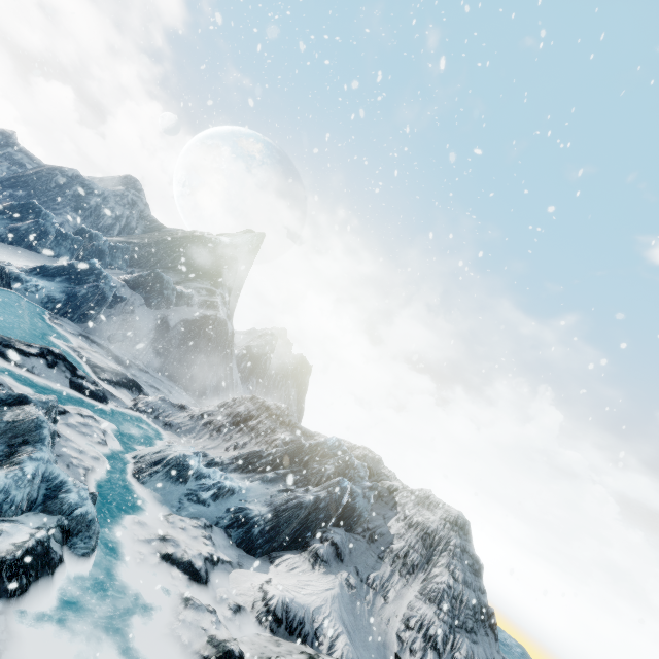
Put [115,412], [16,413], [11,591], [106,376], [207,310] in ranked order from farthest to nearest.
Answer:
[207,310]
[106,376]
[115,412]
[16,413]
[11,591]

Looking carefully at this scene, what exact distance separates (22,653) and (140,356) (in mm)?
34792

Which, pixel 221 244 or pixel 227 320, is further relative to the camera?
pixel 221 244

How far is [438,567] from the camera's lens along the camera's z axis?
12.6 m

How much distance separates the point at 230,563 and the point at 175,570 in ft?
7.57

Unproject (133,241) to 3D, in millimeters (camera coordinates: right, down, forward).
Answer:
(-33040, -14829, 55500)

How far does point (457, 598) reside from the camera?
38.4 ft

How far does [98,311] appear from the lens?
3384cm

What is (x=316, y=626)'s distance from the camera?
892 centimetres

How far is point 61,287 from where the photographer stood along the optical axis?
3145 cm

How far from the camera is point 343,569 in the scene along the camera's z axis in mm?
11859

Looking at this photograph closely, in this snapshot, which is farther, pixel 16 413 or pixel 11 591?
pixel 16 413

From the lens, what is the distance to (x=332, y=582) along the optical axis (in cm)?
1105

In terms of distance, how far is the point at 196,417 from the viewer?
2088 centimetres

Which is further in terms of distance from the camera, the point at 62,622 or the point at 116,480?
the point at 116,480

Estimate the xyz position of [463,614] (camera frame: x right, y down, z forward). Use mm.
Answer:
(4629, 9808, 11352)

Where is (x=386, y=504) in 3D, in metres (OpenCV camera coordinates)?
(2.88, 8.81, 16.62)

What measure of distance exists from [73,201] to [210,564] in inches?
3722

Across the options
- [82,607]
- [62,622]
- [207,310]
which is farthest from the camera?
[207,310]

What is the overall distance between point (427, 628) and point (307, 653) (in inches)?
208

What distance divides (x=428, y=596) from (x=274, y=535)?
5.82 metres

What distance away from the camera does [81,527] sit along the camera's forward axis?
675 cm

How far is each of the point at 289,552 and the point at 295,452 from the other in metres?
5.27
